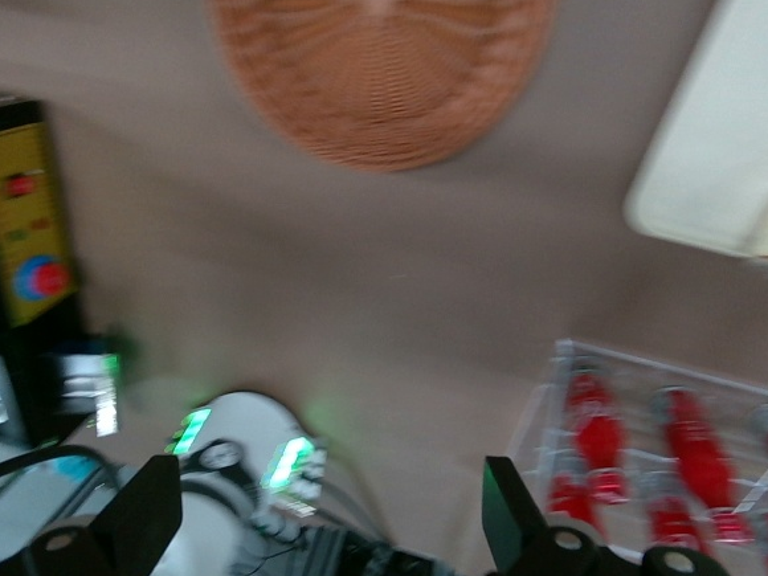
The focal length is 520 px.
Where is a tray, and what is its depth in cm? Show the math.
Position in the image: (727, 147)
Endpoints: (709, 19), (709, 249)
Size in the image = 249 - 19 = 230 px
Actual size ≈ 20.9 cm
Depth = focal length × actual size / size in the image = 520 × 20.9 / 230 = 47.3 cm
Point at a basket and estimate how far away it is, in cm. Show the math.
Position in the image: (384, 69)
Endpoints: (233, 73), (530, 73)
Size in the image = 530 - 233 = 297 px
Actual size ≈ 26.9 cm
Depth = focal length × actual size / size in the image = 520 × 26.9 / 297 = 47.1 cm
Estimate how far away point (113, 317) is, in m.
0.740
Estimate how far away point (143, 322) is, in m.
0.732
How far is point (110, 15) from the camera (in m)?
0.531
